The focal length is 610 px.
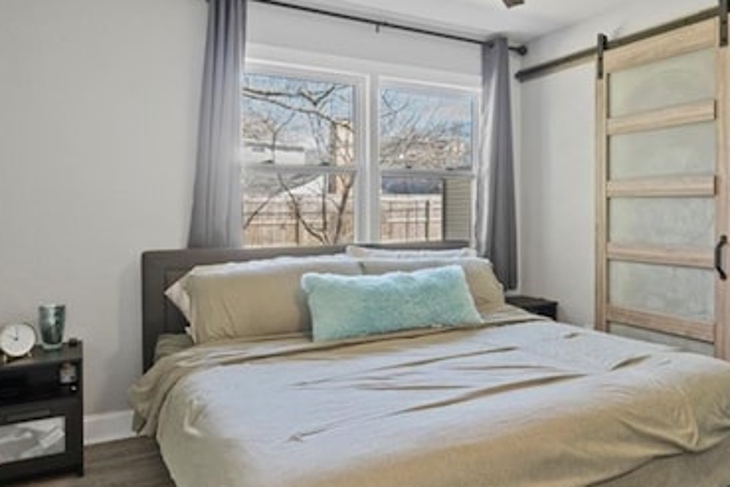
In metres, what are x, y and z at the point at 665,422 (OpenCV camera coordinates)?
(1.04, 0.62, 2.00)

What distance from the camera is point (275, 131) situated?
13.8ft

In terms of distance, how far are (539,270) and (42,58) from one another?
360 cm

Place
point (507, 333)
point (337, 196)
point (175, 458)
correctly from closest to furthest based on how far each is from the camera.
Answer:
point (175, 458) < point (507, 333) < point (337, 196)

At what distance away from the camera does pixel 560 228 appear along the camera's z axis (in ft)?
15.0

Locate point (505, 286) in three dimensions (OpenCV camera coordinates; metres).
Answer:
(1.14, 0.34, 4.77)

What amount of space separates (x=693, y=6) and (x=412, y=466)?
3.30 meters

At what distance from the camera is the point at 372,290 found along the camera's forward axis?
10.2ft

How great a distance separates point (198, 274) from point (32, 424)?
990 mm

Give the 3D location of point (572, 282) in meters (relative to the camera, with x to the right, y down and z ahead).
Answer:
(1.59, 0.29, 4.46)

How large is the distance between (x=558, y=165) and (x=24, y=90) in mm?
3488

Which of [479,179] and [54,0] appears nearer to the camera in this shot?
[54,0]

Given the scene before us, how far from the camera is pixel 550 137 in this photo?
4629 mm

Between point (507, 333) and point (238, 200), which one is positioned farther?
point (238, 200)

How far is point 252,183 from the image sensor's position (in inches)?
163

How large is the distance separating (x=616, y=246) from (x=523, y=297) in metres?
0.86

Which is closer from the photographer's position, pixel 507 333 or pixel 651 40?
pixel 507 333

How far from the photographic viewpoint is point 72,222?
363 centimetres

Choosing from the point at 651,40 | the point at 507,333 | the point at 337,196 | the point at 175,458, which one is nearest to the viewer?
the point at 175,458

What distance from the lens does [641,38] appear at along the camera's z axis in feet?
12.3

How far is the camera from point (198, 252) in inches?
148

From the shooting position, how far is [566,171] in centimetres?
449

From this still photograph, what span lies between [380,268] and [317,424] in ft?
5.74
